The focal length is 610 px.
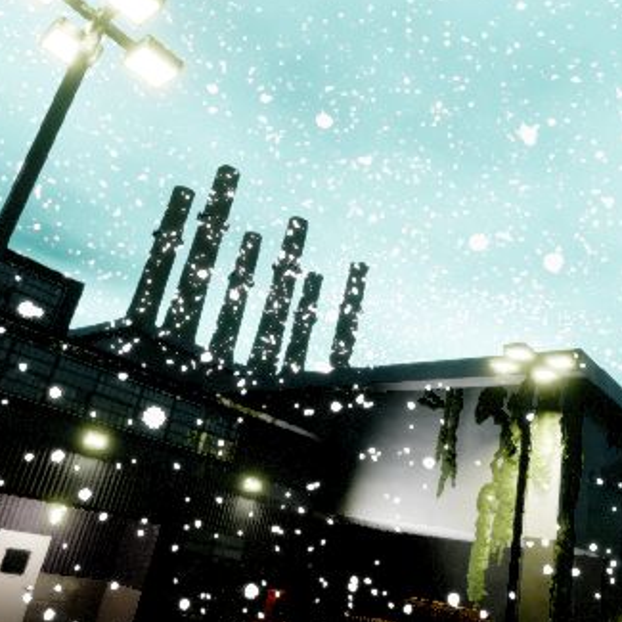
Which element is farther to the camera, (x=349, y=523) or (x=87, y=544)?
(x=349, y=523)

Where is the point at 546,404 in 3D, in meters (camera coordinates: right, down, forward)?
(7.55, 3.08, 18.71)

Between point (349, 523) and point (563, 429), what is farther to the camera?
point (349, 523)

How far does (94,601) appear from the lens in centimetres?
1942

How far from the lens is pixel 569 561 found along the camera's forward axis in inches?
673

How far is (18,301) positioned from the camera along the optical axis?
66.5 ft

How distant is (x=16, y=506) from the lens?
1832cm

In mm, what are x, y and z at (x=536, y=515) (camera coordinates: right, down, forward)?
(6830, 6231, 17573)

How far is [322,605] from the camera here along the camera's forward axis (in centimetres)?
2556

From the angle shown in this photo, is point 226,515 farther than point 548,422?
Yes

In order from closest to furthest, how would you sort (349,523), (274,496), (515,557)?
(515,557), (274,496), (349,523)

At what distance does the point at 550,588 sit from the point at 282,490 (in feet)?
32.6

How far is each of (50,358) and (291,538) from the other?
10.7 m

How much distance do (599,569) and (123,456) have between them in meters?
15.7

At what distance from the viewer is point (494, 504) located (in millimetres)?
19146

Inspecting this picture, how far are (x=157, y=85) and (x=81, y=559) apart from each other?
15201 millimetres

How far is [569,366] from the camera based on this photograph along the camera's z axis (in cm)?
1720

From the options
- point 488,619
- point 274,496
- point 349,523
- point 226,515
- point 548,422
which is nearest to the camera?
point 488,619

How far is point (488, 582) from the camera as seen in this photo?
22.3m

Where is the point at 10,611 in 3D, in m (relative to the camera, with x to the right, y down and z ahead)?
(-8.28, 8.52, 17.86)

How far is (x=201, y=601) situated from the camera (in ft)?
64.5

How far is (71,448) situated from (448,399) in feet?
41.1

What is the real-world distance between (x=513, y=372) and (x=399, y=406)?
18.2 ft
